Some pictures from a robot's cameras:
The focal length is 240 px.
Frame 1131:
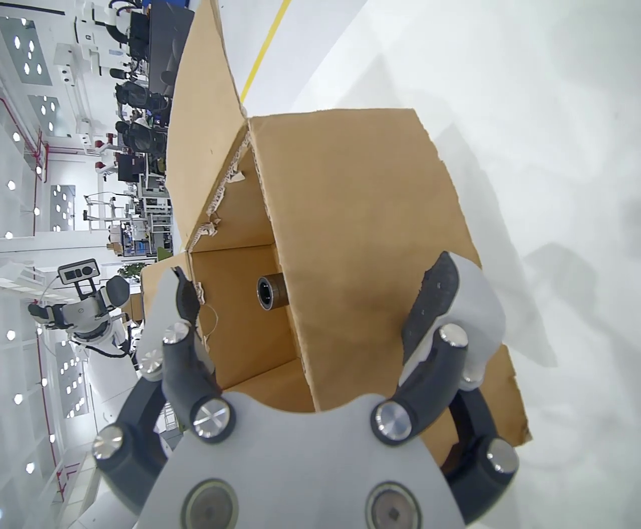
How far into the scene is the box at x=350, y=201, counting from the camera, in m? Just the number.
0.143
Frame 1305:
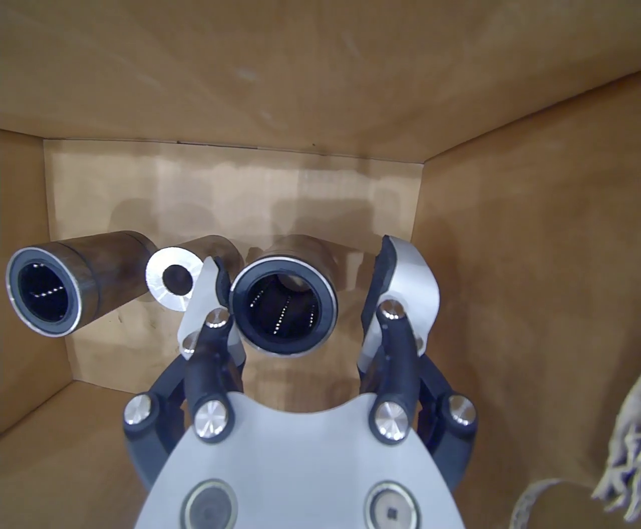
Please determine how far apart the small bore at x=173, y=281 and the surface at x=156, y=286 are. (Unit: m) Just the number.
0.009
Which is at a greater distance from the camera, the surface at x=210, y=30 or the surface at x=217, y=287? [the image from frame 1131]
surface at x=217, y=287
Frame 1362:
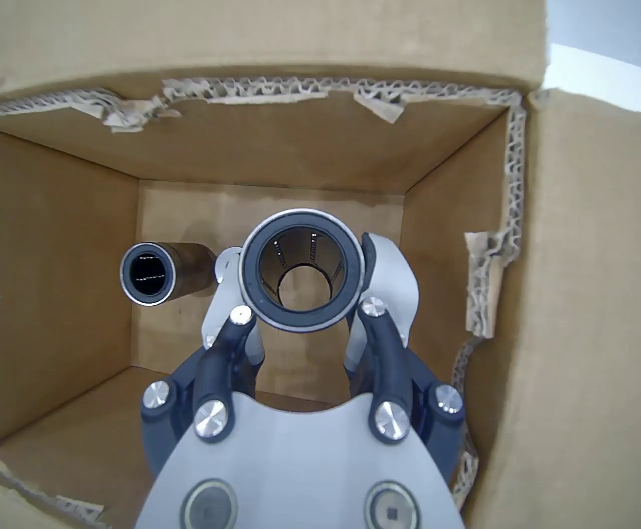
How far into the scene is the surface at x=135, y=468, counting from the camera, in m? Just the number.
0.148
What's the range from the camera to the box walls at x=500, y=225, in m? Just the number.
0.084
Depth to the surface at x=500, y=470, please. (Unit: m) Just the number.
0.083
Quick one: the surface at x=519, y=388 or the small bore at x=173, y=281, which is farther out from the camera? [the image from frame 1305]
small bore at x=173, y=281
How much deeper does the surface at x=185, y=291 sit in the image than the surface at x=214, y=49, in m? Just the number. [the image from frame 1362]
0.118
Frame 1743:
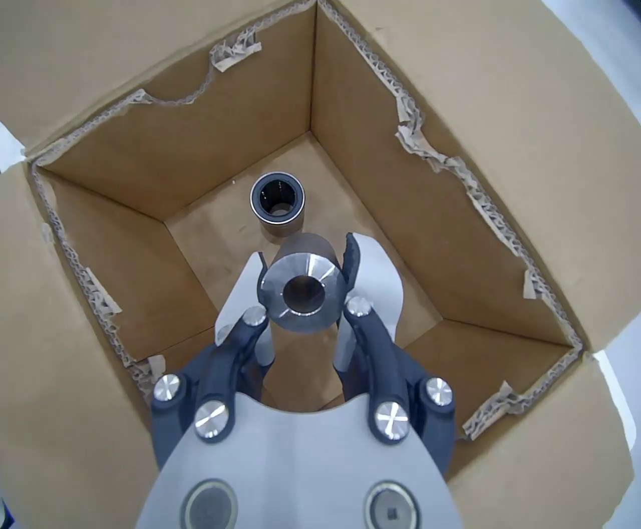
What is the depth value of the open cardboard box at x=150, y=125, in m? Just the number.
0.167
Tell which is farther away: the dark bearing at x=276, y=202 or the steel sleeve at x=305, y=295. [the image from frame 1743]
dark bearing
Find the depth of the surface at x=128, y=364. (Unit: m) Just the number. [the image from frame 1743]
0.128
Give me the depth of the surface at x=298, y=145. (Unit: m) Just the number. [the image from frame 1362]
0.137
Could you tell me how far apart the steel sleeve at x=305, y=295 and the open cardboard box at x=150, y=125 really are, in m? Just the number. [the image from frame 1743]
0.172
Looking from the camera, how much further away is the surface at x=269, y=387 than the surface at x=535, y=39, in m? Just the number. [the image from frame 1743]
0.133
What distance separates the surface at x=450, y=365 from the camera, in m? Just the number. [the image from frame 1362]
0.118
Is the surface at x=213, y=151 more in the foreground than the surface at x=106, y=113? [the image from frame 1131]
Yes.
